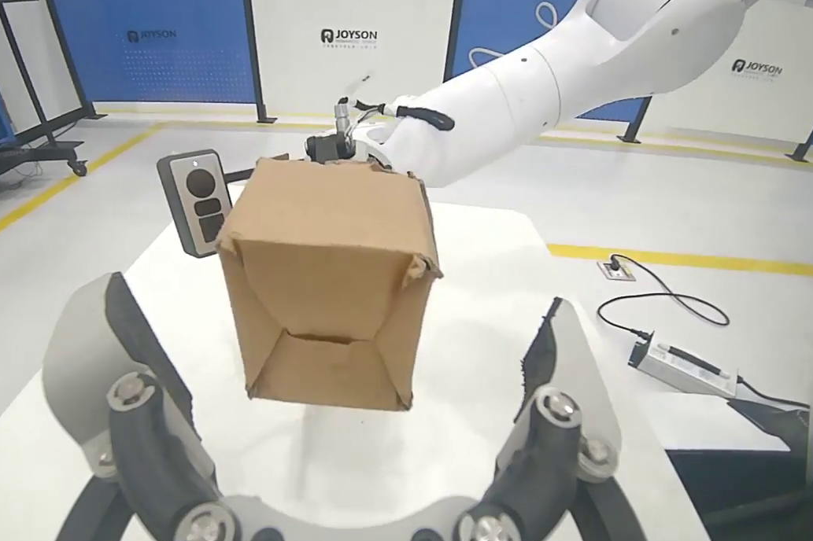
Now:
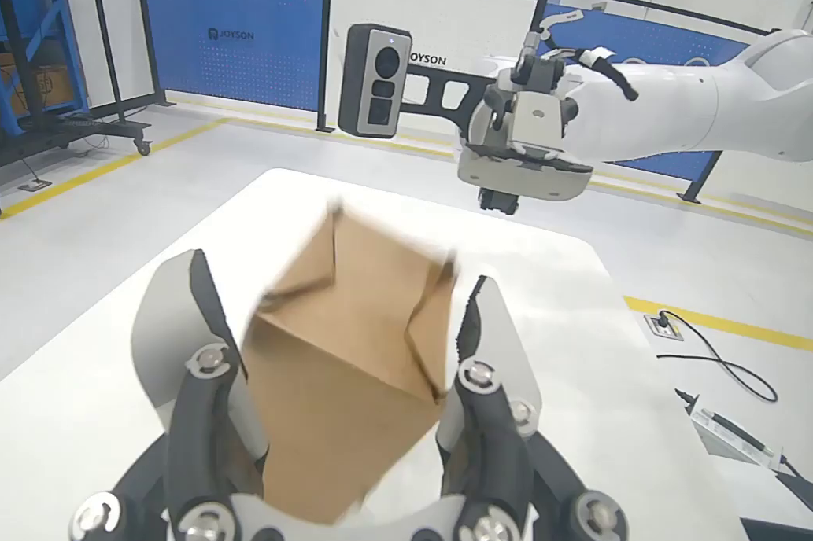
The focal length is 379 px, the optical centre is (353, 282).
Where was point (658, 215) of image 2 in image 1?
[601, 161]
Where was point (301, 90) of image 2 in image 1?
[235, 83]
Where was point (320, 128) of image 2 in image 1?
[262, 120]
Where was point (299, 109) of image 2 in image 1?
[236, 103]
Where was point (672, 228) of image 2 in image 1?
[615, 172]
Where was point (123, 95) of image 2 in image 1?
[49, 115]
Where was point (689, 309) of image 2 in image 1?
[638, 249]
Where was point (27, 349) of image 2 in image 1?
out of view
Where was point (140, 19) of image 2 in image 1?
[52, 31]
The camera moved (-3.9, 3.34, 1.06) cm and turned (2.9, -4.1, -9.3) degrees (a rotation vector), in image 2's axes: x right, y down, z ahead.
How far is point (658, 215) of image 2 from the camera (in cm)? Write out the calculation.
In image 1: (601, 161)
Lens distortion: too large to triangulate
Depth by eye ≈ 232.7 cm
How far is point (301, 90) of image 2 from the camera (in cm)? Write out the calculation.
In image 1: (235, 83)
Lens distortion: small
Corrected for the turn = (235, 83) rotated by (-2.9, 4.1, 9.3) degrees = (297, 96)
Disparity in y = 96 − 90 = 6 px, too small to triangulate
Depth by eye ≈ 294.2 cm
